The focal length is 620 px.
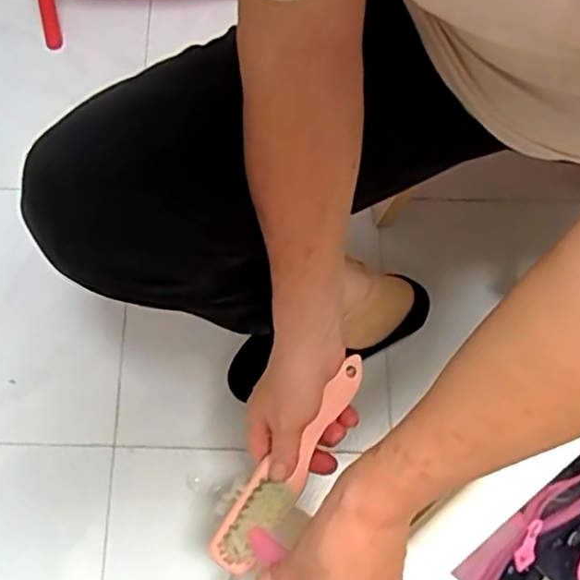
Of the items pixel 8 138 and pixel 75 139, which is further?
pixel 8 138

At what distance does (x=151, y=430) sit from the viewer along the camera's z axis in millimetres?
681

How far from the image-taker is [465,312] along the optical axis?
747mm

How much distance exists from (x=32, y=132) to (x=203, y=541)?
0.545m

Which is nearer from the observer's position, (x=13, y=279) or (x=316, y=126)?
(x=316, y=126)

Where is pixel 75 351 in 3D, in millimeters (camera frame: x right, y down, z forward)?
(-250, 70, 710)

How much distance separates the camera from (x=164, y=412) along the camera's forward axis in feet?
2.254

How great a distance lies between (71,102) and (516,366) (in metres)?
0.710

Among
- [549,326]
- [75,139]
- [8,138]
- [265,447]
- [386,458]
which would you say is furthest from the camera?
[8,138]

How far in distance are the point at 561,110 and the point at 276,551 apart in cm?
33.8

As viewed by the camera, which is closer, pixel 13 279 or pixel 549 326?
pixel 549 326

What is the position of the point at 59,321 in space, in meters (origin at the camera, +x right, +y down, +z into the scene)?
(-0.267, 0.036, 0.703)

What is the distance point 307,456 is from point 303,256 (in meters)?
0.168

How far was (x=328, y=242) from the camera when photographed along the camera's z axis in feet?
1.309

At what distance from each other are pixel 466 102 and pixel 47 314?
517 mm

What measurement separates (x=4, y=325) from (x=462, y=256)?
1.785 ft

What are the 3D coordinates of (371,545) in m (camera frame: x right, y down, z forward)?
(0.043, 0.139, 0.357)

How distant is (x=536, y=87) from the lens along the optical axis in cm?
35.2

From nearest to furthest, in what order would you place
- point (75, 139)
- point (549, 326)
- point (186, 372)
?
point (549, 326) → point (75, 139) → point (186, 372)

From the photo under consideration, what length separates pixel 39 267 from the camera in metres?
0.720

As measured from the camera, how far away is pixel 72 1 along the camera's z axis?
0.812 metres

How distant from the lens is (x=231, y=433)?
0.702 meters

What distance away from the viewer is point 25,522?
0.638 metres
